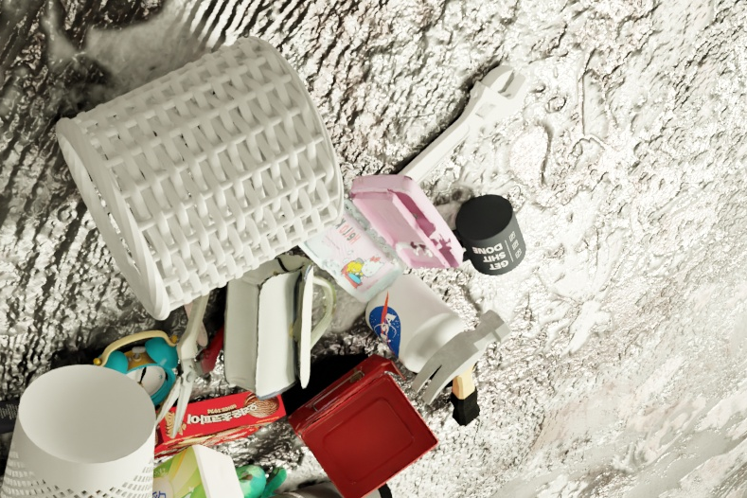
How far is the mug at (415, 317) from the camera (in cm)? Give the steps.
Opposite edges: (379, 293), (435, 353)
Actual size across the view ≈ 10.6 cm
Size in the image = sqrt((435 - 379)^2 + (353 - 293)^2) = 82 px
Focal length ≈ 870 px
Depth = focal length * actual size / size in the image = 870 * 10.6 / 82 = 112.5 cm
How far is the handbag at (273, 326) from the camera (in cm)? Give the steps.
Opposite edges: (279, 256), (279, 394)
Actual size across the view ≈ 16.0 cm
Size in the image = 394 - 256 = 138 px
Depth = focal length * actual size / size in the image = 870 * 16.0 / 138 = 100.9 cm
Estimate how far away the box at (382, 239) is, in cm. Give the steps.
Opposite edges: (356, 177), (454, 267)
Actual size across the view ≈ 15.4 cm
Size in the image = sqrt((454 - 356)^2 + (267 - 177)^2) = 133 px
Depth = focal length * actual size / size in the image = 870 * 15.4 / 133 = 100.7 cm
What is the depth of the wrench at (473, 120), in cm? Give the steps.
Opposite edges: (401, 175), (522, 73)
Actual size across the view ≈ 18.2 cm
Size in the image = sqrt((522 - 401)^2 + (175 - 73)^2) = 158 px
Depth = focal length * actual size / size in the image = 870 * 18.2 / 158 = 100.2 cm
